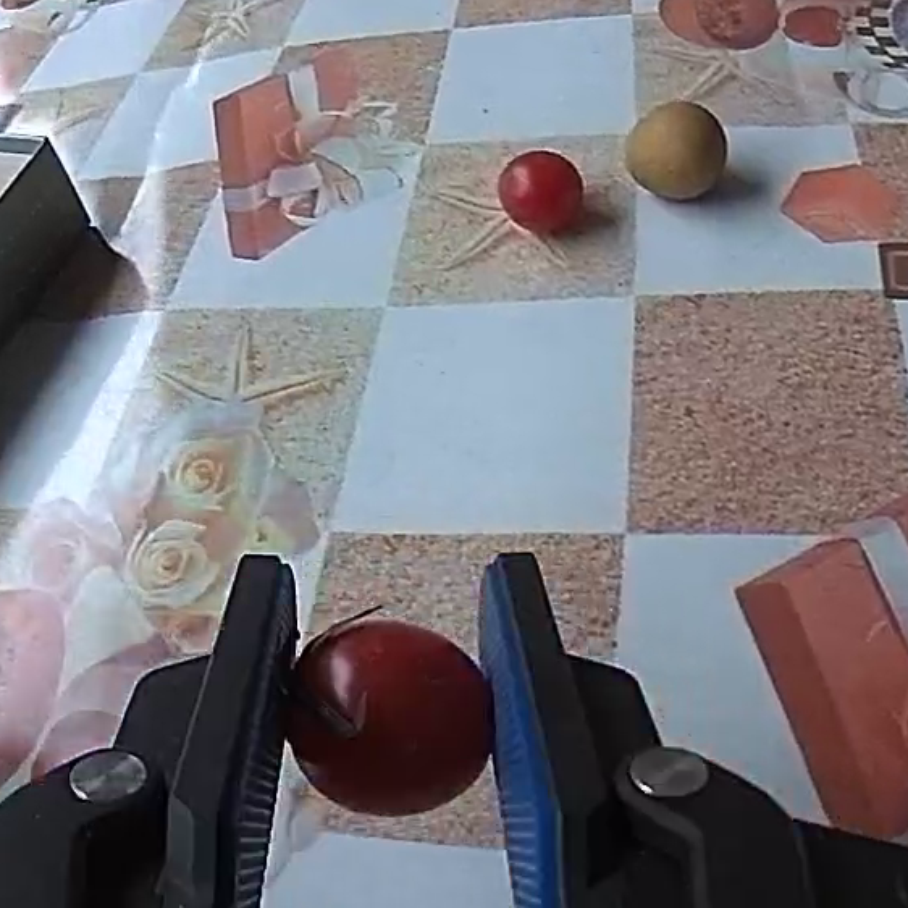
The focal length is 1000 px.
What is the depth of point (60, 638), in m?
0.211
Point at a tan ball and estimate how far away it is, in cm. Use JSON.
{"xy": [679, 149], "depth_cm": 24.0}
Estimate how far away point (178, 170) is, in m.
0.320
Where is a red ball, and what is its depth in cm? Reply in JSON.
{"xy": [391, 718], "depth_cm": 10.1}
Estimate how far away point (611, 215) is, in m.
0.258
